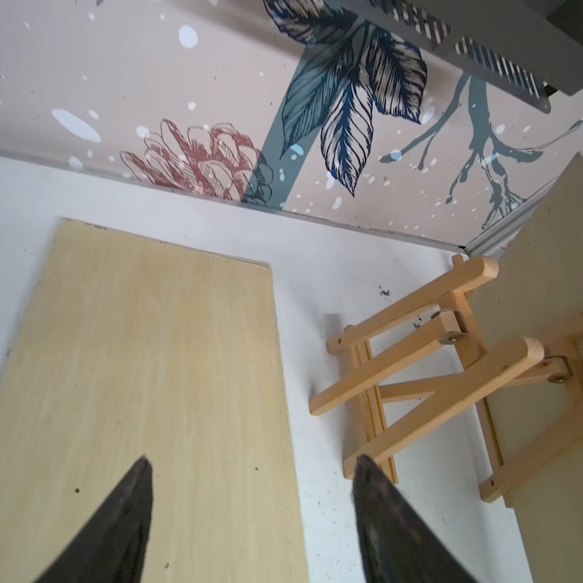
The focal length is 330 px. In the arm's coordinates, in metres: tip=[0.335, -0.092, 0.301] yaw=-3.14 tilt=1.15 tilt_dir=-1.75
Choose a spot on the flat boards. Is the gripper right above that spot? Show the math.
Flat boards: at (150, 353)
Spot straight below the gripper: (135, 524)
Offset right in the picture ≈ -0.016 m, ignoring height (the point only appears right of the landing spot because of the viewpoint)
Offset up in the picture ≈ 0.152 m
Picture right, in the arm's axes = (cos(yaw), sin(yaw)) = (cos(-3.14), sin(-3.14)) = (-1.000, -0.002)
Picture up, in the arm's axes = (-sin(yaw), cos(yaw)) = (0.002, -1.000)
Move = offset right * picture right + offset up * picture up = -0.016 * (-1.000, -0.002) + 0.152 * (0.002, -1.000) = (0.016, -0.152) m
Goal = tip + move = (0.335, -0.092) + (0.016, -0.152) = (0.351, -0.244) m
Length of the move = sqrt(0.016^2 + (-0.152)^2) = 0.153 m
Lined up (within 0.02 m)? 0.153 >= 0.02, so no
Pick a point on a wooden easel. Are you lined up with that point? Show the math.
Wooden easel: at (475, 386)
Spot straight below the gripper: (135, 524)
Offset right in the picture ≈ 0.213 m
Offset up in the picture ≈ 0.077 m
Picture right, in the arm's axes = (cos(yaw), sin(yaw)) = (cos(-3.14), sin(-3.14)) = (-1.000, -0.002)
Picture up, in the arm's axes = (-sin(yaw), cos(yaw)) = (0.002, -1.000)
Move = offset right * picture right + offset up * picture up = 0.213 * (-1.000, -0.002) + 0.077 * (0.002, -1.000) = (-0.213, -0.077) m
Goal = tip + move = (0.335, -0.092) + (-0.213, -0.077) = (0.122, -0.169) m
Length of the move = sqrt((-0.213)^2 + (-0.077)^2) = 0.226 m
Lined up (within 0.02 m)? 0.226 >= 0.02, so no
